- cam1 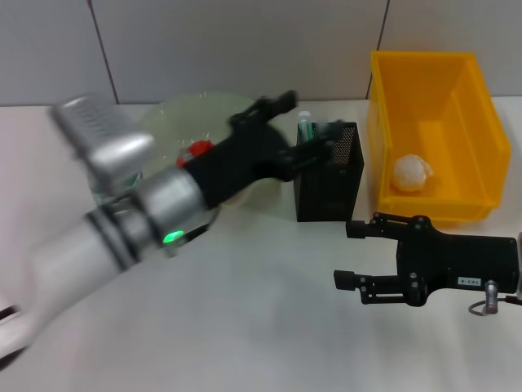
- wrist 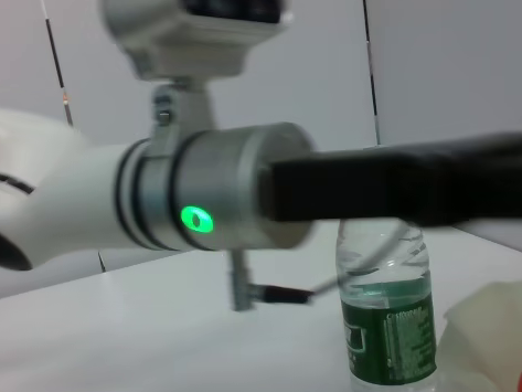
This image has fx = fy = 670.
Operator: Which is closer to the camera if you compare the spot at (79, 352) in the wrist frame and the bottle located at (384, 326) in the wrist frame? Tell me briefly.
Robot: The bottle located at (384, 326) in the wrist frame, by the look of it.
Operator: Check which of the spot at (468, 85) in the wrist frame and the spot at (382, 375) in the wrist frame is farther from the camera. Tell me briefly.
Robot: Looks like the spot at (468, 85) in the wrist frame.
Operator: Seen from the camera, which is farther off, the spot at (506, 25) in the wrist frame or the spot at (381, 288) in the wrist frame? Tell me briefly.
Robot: That's the spot at (506, 25) in the wrist frame.
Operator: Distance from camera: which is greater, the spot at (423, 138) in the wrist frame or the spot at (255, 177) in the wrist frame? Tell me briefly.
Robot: The spot at (423, 138) in the wrist frame is further.
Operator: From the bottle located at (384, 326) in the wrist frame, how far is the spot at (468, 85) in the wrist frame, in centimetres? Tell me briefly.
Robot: About 39.5 centimetres apart.
